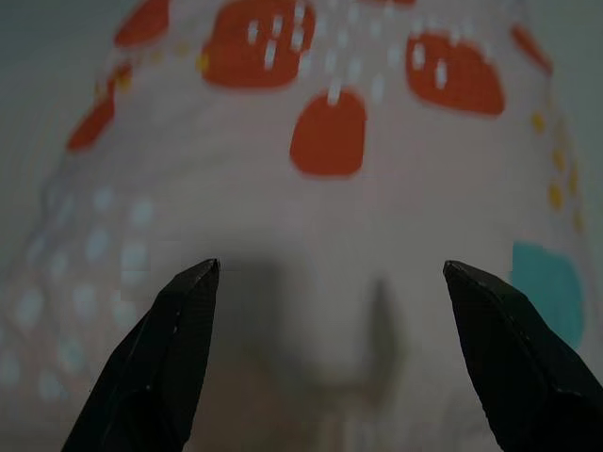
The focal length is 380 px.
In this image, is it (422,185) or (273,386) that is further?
(422,185)

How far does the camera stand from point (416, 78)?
0.218 metres

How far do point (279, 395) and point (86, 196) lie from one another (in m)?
0.137

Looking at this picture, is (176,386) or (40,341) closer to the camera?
(176,386)

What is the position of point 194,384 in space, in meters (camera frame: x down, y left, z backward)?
(0.037, 0.024, -0.084)

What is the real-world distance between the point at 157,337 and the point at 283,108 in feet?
0.512

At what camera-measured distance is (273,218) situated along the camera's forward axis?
177 millimetres

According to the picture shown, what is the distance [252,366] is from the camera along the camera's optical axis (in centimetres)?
16.1

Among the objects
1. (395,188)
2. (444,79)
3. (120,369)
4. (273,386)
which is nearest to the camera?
(120,369)

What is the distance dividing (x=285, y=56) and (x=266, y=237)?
11.5cm

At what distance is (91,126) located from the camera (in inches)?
8.99

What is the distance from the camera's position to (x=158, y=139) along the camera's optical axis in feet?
0.656

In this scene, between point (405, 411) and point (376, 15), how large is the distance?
233 mm

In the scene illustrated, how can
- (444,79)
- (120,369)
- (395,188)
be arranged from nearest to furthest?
1. (120,369)
2. (395,188)
3. (444,79)

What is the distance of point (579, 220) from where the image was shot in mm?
217

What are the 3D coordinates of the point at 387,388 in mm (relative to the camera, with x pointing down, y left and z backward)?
(72, -38, -162)

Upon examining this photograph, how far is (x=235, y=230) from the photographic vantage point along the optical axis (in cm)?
17.5

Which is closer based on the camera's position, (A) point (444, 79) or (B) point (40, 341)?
(B) point (40, 341)

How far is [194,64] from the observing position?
22.1 cm

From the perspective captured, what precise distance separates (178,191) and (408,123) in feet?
0.414

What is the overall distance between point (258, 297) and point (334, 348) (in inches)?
1.58

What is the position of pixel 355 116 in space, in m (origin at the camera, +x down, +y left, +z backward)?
(-0.057, -0.030, -0.202)

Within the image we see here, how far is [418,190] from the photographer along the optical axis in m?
0.188
